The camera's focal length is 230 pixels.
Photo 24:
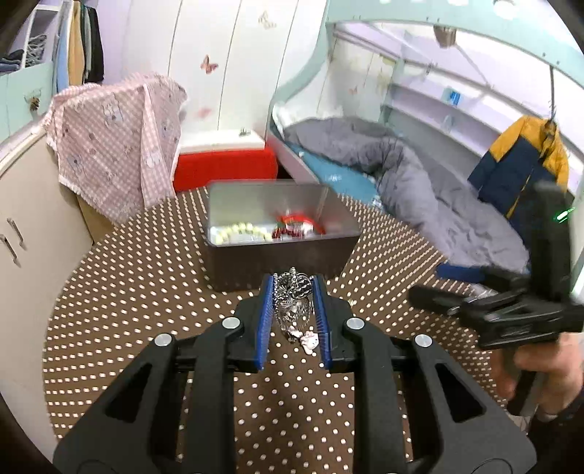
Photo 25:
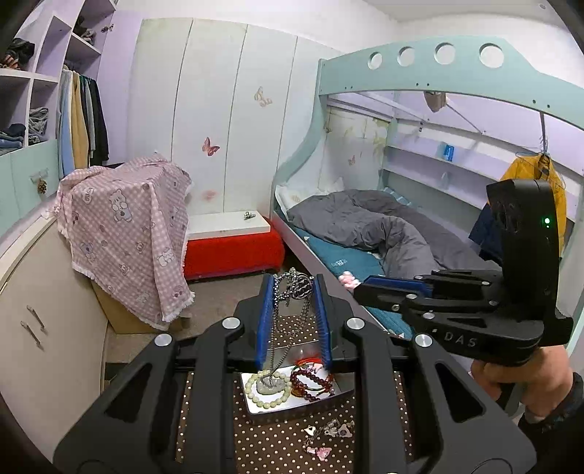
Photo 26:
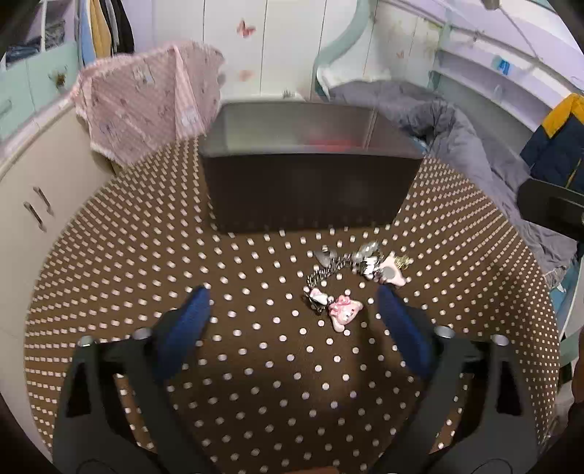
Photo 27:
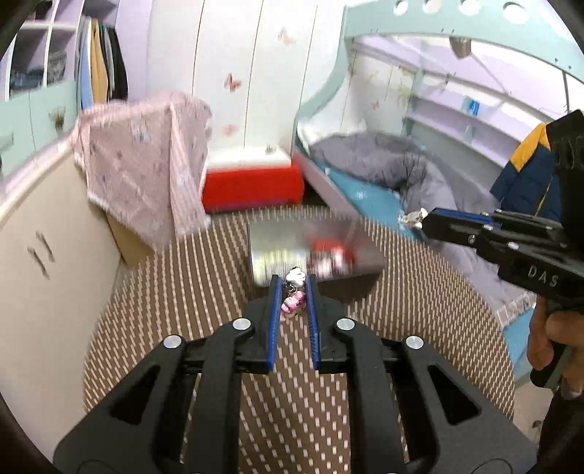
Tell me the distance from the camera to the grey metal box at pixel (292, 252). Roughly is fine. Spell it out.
thirty-one centimetres
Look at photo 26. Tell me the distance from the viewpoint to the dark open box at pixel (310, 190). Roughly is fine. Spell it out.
fourteen centimetres
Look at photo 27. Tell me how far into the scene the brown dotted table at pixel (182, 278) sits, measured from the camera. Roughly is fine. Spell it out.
twenty-six centimetres
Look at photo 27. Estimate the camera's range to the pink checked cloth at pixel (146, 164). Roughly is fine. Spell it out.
seventy-four centimetres
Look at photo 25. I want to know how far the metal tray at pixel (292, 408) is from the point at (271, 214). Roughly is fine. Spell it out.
one hundred sixty-one centimetres
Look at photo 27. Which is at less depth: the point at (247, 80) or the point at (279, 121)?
the point at (247, 80)
